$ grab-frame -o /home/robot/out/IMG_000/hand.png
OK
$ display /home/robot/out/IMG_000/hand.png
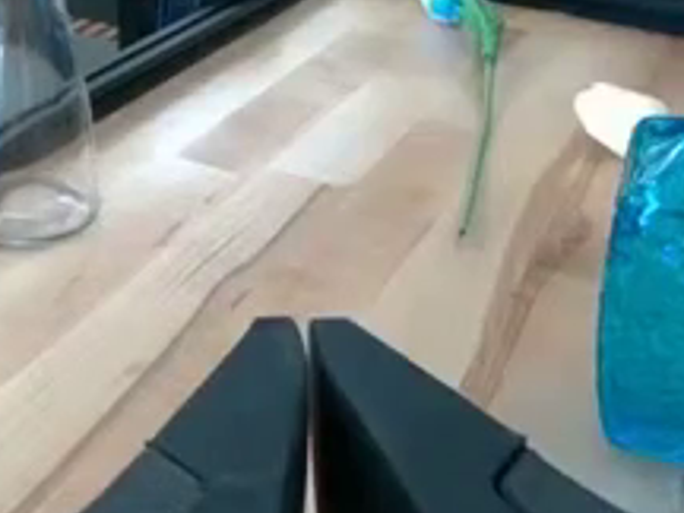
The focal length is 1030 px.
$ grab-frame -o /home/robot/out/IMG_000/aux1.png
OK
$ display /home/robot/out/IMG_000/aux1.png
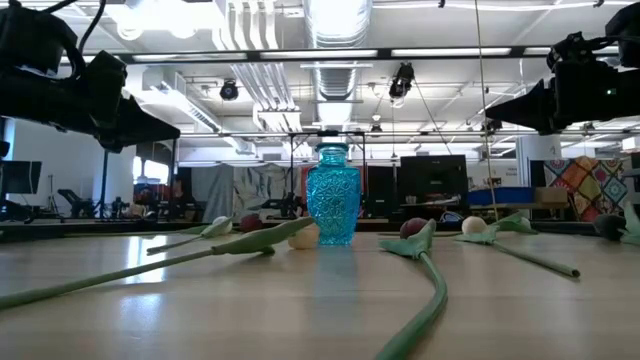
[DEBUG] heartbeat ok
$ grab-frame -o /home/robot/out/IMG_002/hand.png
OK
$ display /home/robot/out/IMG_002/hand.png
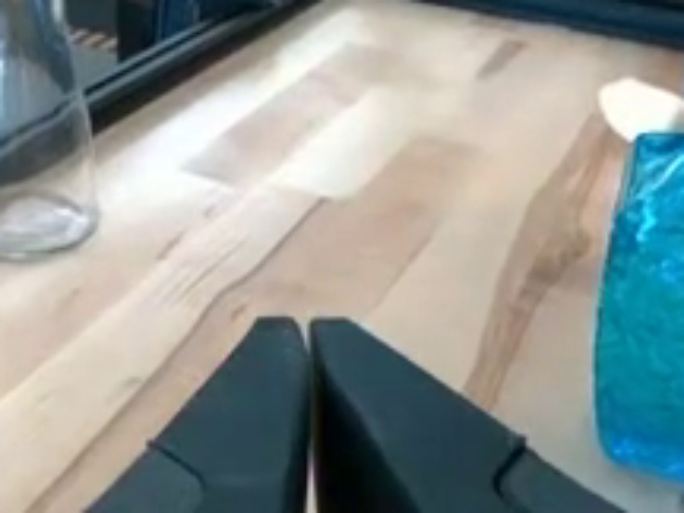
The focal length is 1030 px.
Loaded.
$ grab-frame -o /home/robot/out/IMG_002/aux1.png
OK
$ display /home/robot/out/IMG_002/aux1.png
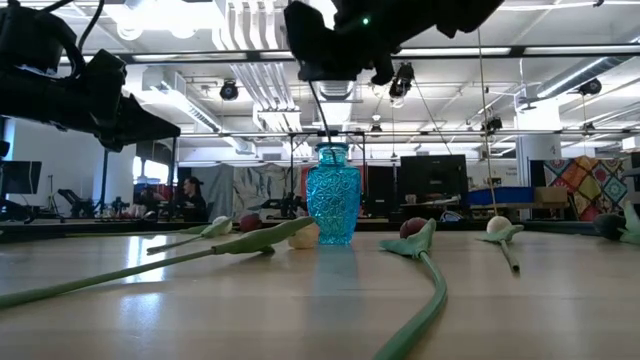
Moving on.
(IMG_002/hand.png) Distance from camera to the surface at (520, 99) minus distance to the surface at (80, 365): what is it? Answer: I'd say 0.249 m.
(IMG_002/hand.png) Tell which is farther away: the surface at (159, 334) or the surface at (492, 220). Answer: The surface at (492, 220), I'd say.
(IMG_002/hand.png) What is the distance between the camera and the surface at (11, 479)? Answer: Maybe 0.306 m.
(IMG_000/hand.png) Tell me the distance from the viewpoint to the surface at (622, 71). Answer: That's 0.636 m.
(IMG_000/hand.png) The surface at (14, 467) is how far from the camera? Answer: It's 0.305 m away.
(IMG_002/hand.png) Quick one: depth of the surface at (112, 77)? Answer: Close to 0.545 m.
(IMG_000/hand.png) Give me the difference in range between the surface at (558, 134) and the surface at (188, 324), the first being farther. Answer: By about 0.176 m.
